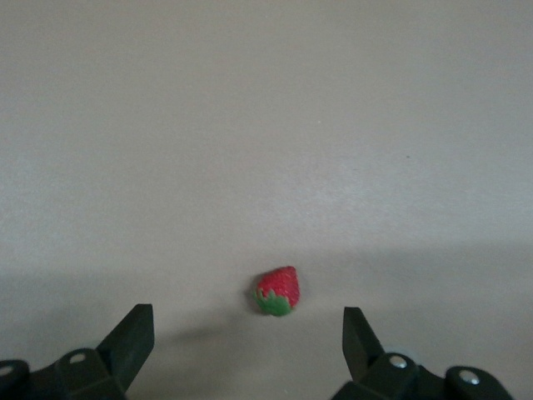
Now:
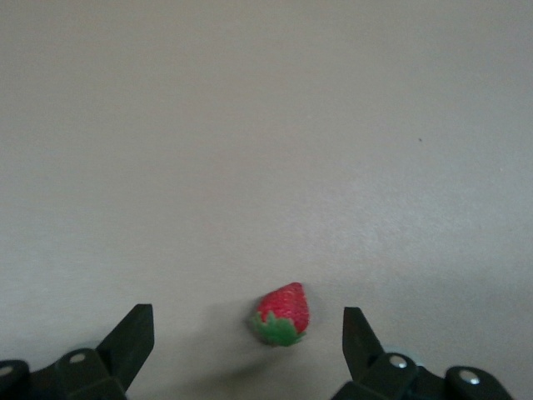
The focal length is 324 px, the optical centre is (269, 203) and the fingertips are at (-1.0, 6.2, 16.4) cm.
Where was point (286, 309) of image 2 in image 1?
[284, 289]
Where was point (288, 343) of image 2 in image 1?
[283, 314]
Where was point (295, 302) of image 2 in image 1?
[291, 283]
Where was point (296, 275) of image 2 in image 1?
[291, 257]
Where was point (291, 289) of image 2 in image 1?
[287, 272]
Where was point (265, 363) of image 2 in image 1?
[262, 330]
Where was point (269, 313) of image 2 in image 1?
[268, 291]
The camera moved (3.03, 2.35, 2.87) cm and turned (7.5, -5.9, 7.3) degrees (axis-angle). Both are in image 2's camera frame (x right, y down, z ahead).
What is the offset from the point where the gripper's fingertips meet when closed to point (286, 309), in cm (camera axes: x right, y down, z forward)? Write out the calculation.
Same point in image 1: (284, 289)
Lens distortion: small
With the camera's turn undone = (284, 289) rotated by (-7.5, 5.9, -7.3) degrees = (333, 333)
Disparity in x = 333 - 286 = 47 px
Pixels from centre = 333 - 269 = 64 px
Depth = (focal length × move right - pixels from centre × move ahead) / disparity = (324 × 3.03 - 64 × 2.87) / 47 = (981.72 - 183.68) / 47 = 798.04 / 47 = 17.0 cm
Right of the camera = (x - centre x) × depth / focal length = (286 - 269) × 17.0 / 324 = 0.9 cm
Down from the camera = (y - centre y) × depth / focal length = (309 - 203) × 17.0 / 324 = 5.6 cm
Offset = (right, down, depth) - fingertips = (0.9, 5.6, 17.0) - (-1.0, 6.2, 16.4) = (1.9, -0.6, 0.6) cm
Would the fingertips close on that exact spot? maybe
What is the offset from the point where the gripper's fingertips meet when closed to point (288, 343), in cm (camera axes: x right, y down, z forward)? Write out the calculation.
Same point in image 1: (283, 314)
Lens distortion: small
With the camera's turn undone = (283, 314) rotated by (-7.5, 5.9, -7.3) degrees = (336, 360)
Disparity in x = 336 - 288 = 48 px
Pixels from centre = 336 - 269 = 67 px
Depth = (focal length × move right - pixels from centre × move ahead) / disparity = (324 × 3.03 - 67 × 2.87) / 48 = (981.72 - 192.29) / 48 = 789.43 / 48 = 16.4 cm
Right of the camera = (x - centre x) × depth / focal length = (288 - 269) × 16.4 / 324 = 1.0 cm
Down from the camera = (y - centre y) × depth / focal length = (343 - 203) × 16.4 / 324 = 7.1 cm
Offset = (right, down, depth) - fingertips = (1.0, 7.1, 16.4) - (-1.0, 6.2, 16.4) = (2.0, 0.9, 0.0) cm
Would the fingertips close on that exact spot? maybe
